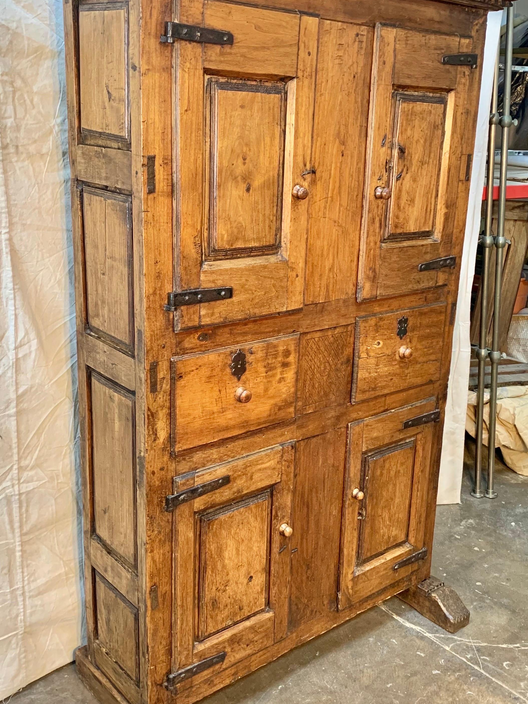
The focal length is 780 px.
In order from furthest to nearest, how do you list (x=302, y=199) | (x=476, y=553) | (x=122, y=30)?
(x=476, y=553) > (x=302, y=199) > (x=122, y=30)

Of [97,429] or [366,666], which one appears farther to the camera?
[366,666]

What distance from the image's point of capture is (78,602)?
6.39 ft

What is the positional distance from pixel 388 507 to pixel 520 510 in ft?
3.28

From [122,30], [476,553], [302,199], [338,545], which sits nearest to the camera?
[122,30]

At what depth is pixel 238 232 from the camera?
4.87 feet

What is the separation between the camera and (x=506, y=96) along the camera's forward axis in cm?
250

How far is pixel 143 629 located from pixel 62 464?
451 mm

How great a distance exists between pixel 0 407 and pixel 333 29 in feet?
3.46

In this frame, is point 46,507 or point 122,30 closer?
point 122,30

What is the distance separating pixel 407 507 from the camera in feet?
6.82

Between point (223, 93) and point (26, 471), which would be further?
point (26, 471)

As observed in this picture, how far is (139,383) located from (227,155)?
17.7 inches

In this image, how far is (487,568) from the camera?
244 cm

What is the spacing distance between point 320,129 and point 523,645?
57.8 inches

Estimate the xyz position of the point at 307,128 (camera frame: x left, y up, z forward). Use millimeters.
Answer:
(-85, 439, 1532)

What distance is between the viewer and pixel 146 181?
133 cm

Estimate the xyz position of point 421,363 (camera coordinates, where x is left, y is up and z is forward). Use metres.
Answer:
(-0.40, -0.03, 1.96)

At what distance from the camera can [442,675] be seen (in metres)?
1.97

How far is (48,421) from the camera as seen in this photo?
1799 mm

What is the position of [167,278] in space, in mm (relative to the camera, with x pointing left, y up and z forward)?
(172, 132, 1401)

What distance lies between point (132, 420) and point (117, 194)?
433 mm

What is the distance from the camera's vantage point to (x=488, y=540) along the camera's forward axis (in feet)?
8.51
